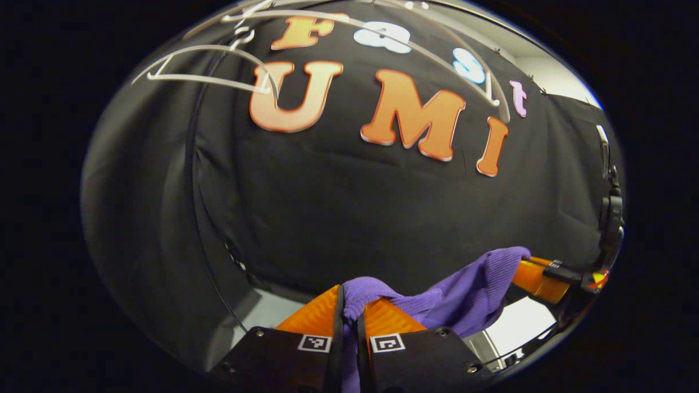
**Question:** depth check: the surface at column 443, row 120 beyond the surface at column 467, row 262?
**Answer:** Nope

**Question:** From the camera, how far is the surface at column 475, row 242? A rough figure will do. Reply in plain English.
**Answer:** Maybe 56 cm.

**Question:** Of the surface at column 348, row 97 and the surface at column 458, row 236, which lies nearer to the camera? Reply in plain English.
**Answer:** Looks like the surface at column 348, row 97.

**Question:** From this vantage point, how far off is the surface at column 506, row 184? A rough figure will do. Reply in plain English.
**Answer:** The camera is 52 cm from the surface at column 506, row 184.

**Question:** Depth to the surface at column 281, row 249, please. A rough figure will do. Reply in plain English.
**Answer:** The depth is 54 cm.

